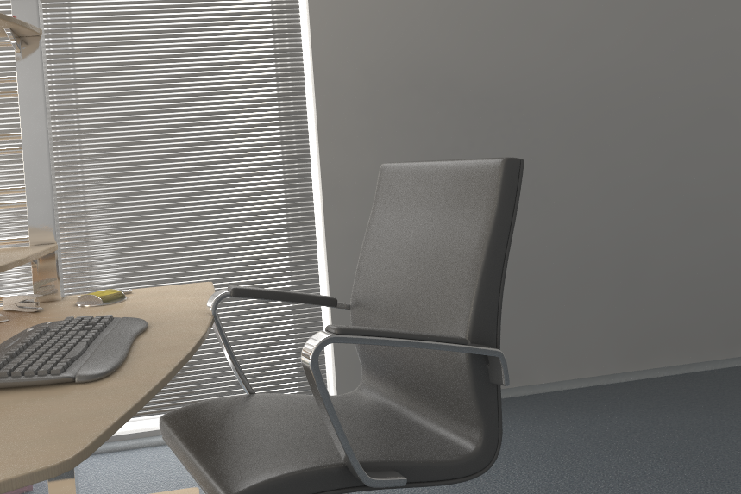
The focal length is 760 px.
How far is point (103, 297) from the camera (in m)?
2.02
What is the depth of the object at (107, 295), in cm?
211.0
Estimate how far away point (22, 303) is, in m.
1.97
